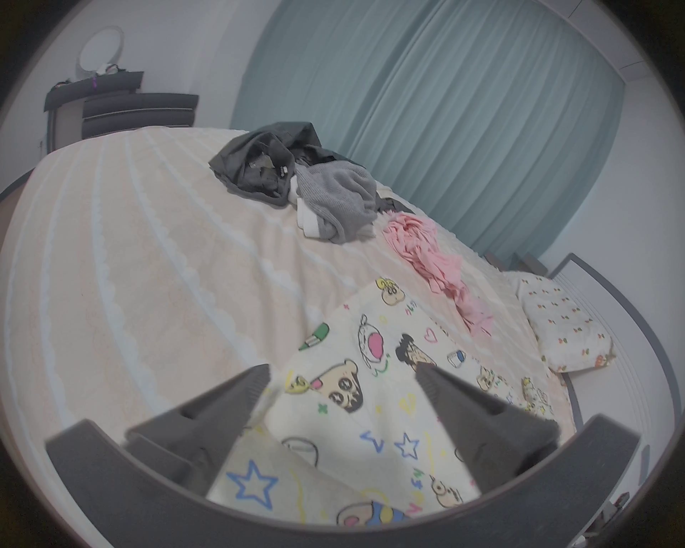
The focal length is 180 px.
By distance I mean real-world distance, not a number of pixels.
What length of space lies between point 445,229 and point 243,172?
1.022 metres

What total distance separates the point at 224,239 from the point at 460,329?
1.275ft

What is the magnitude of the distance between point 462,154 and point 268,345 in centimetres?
152.3

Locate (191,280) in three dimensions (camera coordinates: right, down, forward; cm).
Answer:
(-14.2, 0.6, 14.6)

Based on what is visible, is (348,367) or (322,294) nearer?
(348,367)

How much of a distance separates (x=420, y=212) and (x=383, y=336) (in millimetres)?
913

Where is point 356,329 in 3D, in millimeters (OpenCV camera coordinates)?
(16, 58, 187)

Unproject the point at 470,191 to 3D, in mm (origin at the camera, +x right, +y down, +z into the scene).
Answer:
(919, -590, 1092)

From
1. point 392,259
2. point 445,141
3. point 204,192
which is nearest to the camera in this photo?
point 204,192

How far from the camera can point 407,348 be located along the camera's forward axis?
0.200 meters

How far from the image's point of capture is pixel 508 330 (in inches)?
15.78

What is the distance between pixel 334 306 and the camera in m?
0.200

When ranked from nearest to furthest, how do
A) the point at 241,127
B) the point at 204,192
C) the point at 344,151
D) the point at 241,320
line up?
1. the point at 241,320
2. the point at 204,192
3. the point at 344,151
4. the point at 241,127

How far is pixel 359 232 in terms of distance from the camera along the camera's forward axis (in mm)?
364

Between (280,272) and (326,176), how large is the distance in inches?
8.20

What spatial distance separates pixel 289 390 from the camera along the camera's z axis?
118 millimetres

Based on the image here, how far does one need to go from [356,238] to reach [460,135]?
1318 millimetres

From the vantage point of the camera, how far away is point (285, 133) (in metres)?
0.322

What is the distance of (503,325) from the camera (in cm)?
40.2

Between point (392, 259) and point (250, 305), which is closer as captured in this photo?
point (250, 305)

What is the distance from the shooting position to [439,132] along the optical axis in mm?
991

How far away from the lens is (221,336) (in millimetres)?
128

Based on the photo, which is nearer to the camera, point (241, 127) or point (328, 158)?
point (328, 158)
